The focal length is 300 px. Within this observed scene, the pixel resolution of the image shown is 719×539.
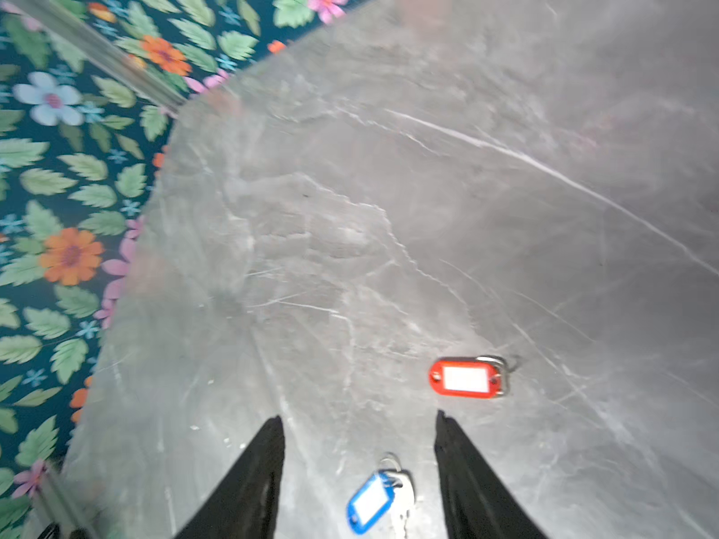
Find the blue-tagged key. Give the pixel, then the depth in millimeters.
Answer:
(372,501), 229 millimeters

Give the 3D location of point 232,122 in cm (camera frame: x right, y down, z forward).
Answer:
(-22.0, -24.0, 51.7)

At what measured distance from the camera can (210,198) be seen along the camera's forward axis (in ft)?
1.603

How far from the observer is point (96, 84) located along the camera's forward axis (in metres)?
0.611

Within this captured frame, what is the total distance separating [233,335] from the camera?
36.8cm

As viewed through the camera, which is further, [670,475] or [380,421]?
[380,421]

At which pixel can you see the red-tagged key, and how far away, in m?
(465, 377), 0.214 m

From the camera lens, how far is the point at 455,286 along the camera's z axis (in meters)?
0.237

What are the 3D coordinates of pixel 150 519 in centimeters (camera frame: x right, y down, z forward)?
(-24.9, 27.8, 36.7)

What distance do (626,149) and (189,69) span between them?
747mm

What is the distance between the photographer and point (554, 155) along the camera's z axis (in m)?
0.222

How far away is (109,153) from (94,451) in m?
0.534

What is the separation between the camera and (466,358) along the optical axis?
0.723 feet

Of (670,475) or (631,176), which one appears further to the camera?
(631,176)

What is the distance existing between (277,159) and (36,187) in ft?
1.638

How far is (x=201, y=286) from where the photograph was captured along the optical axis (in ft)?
1.428

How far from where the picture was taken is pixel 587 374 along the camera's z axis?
0.599 feet

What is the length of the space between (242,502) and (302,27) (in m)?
0.593

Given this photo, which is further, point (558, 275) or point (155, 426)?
point (155, 426)
